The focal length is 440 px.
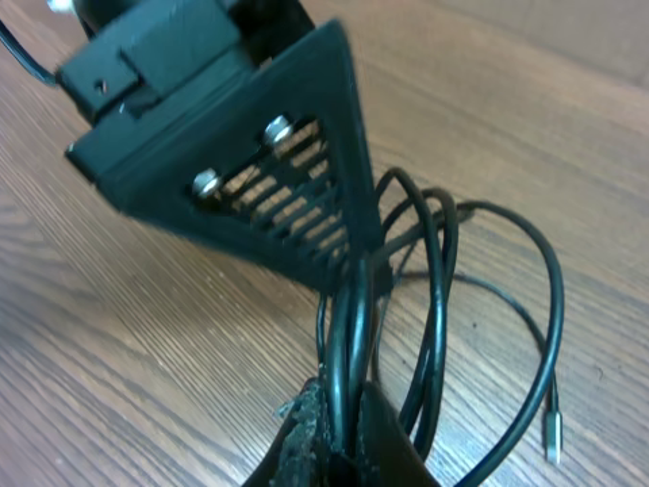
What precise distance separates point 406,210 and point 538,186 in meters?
0.128

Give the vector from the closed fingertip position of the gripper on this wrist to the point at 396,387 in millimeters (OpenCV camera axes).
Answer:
(45, 67, 211)

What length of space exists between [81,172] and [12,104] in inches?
20.51

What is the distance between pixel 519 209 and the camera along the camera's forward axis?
37.9 centimetres

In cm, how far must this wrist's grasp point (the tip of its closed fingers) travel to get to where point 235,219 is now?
5.2

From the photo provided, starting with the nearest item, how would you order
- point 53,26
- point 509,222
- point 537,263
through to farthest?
point 537,263
point 509,222
point 53,26

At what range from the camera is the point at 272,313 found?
34.5 centimetres

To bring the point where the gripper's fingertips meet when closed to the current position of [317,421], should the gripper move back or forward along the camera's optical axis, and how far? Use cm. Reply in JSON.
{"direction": "back", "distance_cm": 2.2}

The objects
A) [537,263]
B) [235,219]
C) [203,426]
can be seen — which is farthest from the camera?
[537,263]

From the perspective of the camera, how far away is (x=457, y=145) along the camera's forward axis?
0.426m

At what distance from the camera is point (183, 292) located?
0.361 meters

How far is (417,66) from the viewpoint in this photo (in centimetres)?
49.7

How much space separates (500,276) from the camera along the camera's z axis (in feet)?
1.131

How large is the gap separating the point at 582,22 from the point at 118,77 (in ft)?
1.745

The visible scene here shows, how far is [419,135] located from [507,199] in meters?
0.110

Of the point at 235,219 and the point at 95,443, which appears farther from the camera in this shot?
the point at 95,443

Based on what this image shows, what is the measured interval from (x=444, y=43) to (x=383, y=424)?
21.24 inches

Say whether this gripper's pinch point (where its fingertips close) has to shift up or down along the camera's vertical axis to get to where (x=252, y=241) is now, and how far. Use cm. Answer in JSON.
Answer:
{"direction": "up", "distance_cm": 3.5}

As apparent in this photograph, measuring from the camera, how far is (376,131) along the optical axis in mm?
443

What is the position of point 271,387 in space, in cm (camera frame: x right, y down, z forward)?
(-3.7, 10.2, 31.3)

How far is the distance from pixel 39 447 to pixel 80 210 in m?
0.202

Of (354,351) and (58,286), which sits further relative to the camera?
(58,286)

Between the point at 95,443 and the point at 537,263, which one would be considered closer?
the point at 95,443

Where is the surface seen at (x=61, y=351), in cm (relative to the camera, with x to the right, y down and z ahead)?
(-19.7, 8.1, 34.2)

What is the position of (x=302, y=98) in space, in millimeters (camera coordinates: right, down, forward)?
(-5, -32, 96)

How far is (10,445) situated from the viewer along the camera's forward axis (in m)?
0.308

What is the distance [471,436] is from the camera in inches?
11.19
